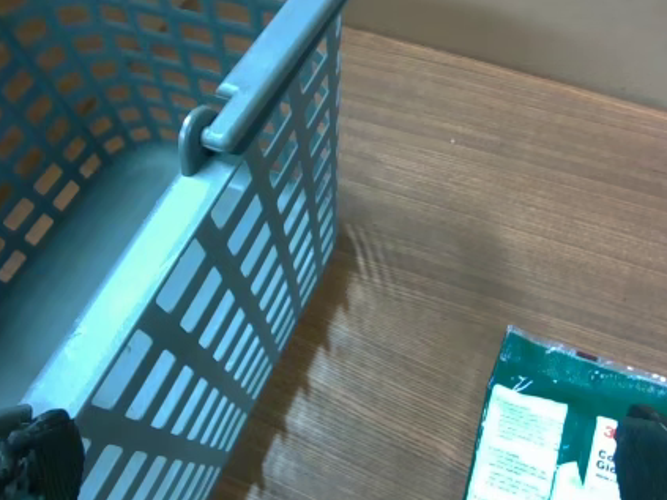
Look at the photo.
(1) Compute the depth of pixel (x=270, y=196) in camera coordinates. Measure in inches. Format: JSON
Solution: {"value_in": 8.9}
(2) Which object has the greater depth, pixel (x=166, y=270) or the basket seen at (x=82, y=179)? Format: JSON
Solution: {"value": "basket seen at (x=82, y=179)"}
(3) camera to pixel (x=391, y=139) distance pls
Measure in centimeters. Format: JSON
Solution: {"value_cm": 49.6}
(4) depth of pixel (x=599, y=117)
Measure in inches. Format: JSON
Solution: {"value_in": 18.9}
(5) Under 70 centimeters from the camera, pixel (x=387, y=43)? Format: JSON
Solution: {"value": true}
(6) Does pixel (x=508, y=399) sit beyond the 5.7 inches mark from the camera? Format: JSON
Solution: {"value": true}
